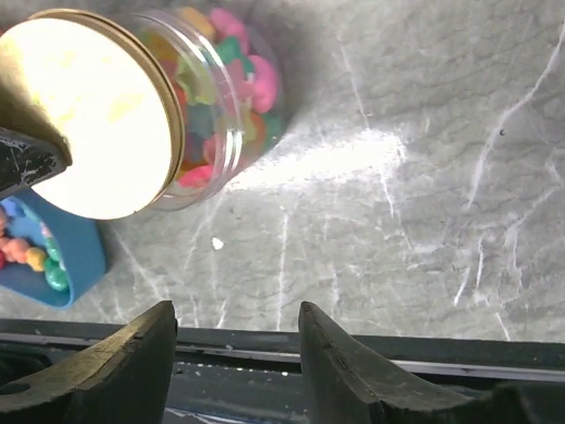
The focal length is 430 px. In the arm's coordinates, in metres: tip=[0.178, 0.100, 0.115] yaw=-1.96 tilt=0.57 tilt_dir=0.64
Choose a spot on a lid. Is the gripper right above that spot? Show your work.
Lid: at (73, 82)
Where the gripper would land: (339, 196)
Gap right in the image ≈ -0.080 m
Gap up in the image ≈ 0.066 m
Image right, in the arm's axes = (cos(yaw), sin(yaw)) = (cos(-1.96), sin(-1.96)) = (-0.379, -0.925)
Image up, in the arm's axes = (-sin(yaw), cos(yaw)) = (0.925, -0.379)
Move = gap right · image right + gap up · image up = -0.080 · (-0.379, -0.925) + 0.066 · (0.925, -0.379) = (0.091, 0.049) m
Goal = tip + move = (0.178, 0.100) + (0.091, 0.049) = (0.269, 0.149) m
Length of the move = √(0.091² + 0.049²) = 0.103 m
Lined up (within 0.02 m)? 0.103 ≥ 0.02, so no
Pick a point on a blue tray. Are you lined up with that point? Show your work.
Blue tray: at (75, 234)
Where the gripper would land: (339, 196)
Gap right in the image ≈ -0.181 m
Gap up in the image ≈ -0.058 m
Image right, in the arm's axes = (cos(yaw), sin(yaw)) = (cos(-1.96), sin(-1.96)) = (-0.379, -0.925)
Image up, in the arm's axes = (-sin(yaw), cos(yaw)) = (0.925, -0.379)
Move = gap right · image right + gap up · image up = -0.181 · (-0.379, -0.925) + (-0.058) · (0.925, -0.379) = (0.015, 0.189) m
Goal = tip + move = (0.178, 0.100) + (0.015, 0.189) = (0.193, 0.289) m
Length of the move = √(0.015² + 0.189²) = 0.190 m
Lined up (within 0.02 m)? 0.190 ≥ 0.02, so no
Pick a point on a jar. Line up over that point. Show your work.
Jar: at (195, 73)
Where the gripper would land: (339, 196)
Gap right in the image ≈ -0.048 m
Gap up in the image ≈ 0.066 m
Image right, in the arm's axes = (cos(yaw), sin(yaw)) = (cos(-1.96), sin(-1.96)) = (-0.379, -0.925)
Image up, in the arm's axes = (-sin(yaw), cos(yaw)) = (0.925, -0.379)
Move = gap right · image right + gap up · image up = -0.048 · (-0.379, -0.925) + 0.066 · (0.925, -0.379) = (0.079, 0.019) m
Goal = tip + move = (0.178, 0.100) + (0.079, 0.019) = (0.257, 0.119) m
Length of the move = √(0.079² + 0.019²) = 0.081 m
Already lined up (within 0.02 m)? 0.081 ≥ 0.02, so no
